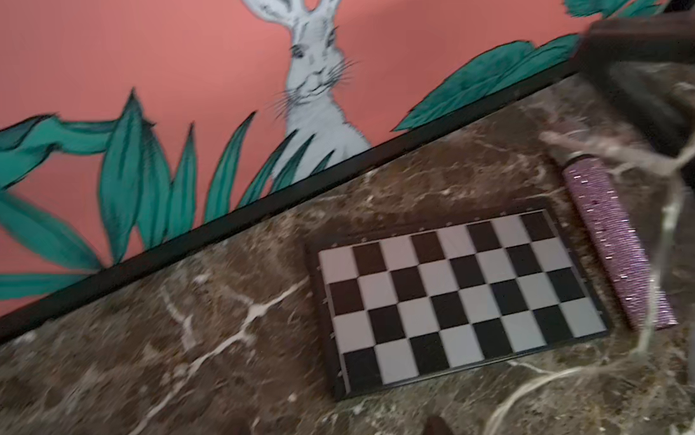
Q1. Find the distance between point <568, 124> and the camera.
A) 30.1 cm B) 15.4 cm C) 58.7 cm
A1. C

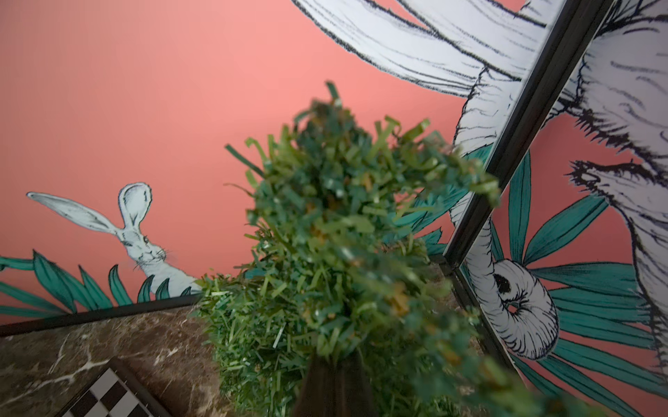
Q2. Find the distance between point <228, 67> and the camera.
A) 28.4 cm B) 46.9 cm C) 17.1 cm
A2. A

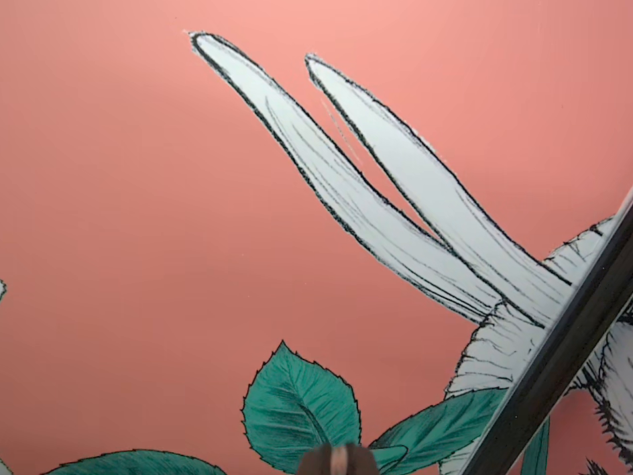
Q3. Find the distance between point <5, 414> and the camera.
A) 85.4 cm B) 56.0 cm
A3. B

